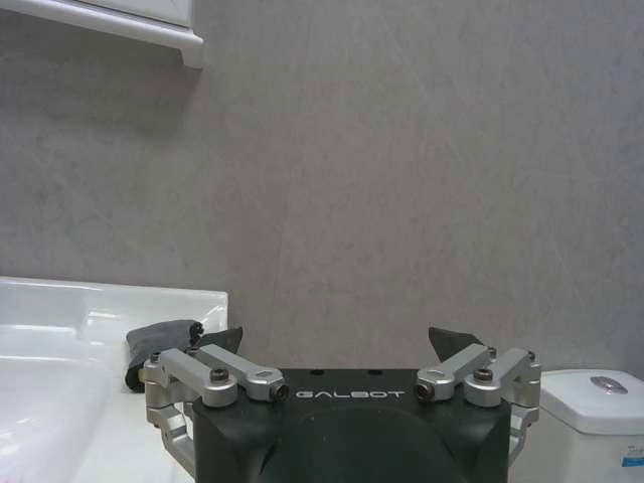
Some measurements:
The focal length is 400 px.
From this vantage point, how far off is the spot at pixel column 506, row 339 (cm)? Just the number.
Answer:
86.3
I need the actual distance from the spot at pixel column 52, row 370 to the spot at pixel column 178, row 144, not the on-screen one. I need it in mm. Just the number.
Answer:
372
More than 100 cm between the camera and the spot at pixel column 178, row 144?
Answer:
No.
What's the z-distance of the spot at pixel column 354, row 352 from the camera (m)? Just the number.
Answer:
0.782
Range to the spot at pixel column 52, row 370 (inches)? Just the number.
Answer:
20.2
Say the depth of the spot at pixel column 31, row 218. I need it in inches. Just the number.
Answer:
23.3
